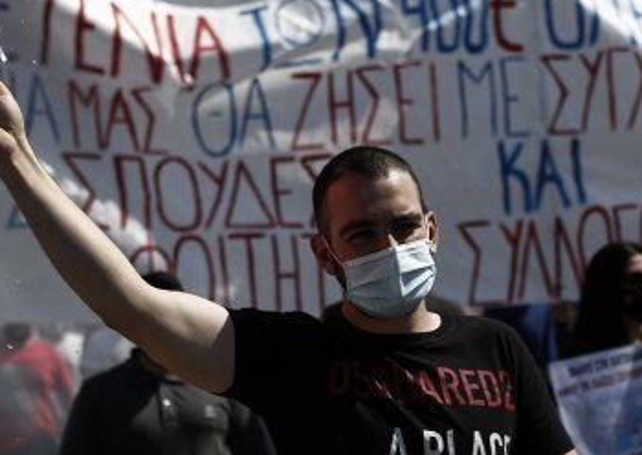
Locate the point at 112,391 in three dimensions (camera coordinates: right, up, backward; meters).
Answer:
(-0.57, -0.45, -4.29)

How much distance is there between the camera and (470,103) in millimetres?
4962

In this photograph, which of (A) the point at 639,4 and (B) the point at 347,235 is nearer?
(B) the point at 347,235

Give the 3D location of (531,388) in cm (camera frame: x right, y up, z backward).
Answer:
(33, -25, -238)

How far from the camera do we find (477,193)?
4937mm

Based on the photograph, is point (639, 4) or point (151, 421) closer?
point (151, 421)

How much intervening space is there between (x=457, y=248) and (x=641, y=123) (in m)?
0.76

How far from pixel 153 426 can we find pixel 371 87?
4.44 ft

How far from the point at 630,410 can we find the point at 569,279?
47.0 inches

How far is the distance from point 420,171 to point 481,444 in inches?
108

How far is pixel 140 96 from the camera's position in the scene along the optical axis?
15.3 feet

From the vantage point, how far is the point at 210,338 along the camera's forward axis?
224 centimetres

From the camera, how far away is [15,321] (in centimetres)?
431

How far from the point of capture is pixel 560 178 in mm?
5010

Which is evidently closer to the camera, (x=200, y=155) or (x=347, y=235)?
(x=347, y=235)

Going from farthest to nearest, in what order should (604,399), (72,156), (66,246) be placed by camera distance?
(72,156) > (604,399) > (66,246)

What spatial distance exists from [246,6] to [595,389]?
1864 mm

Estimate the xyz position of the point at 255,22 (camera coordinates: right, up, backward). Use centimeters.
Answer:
(-20, 64, -489)

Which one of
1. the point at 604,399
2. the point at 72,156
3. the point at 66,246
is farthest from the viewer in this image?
the point at 72,156

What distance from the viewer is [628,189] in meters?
5.02

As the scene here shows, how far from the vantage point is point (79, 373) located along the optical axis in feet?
28.9

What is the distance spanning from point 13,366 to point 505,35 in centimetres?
351

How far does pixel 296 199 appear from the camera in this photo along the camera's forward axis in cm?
476
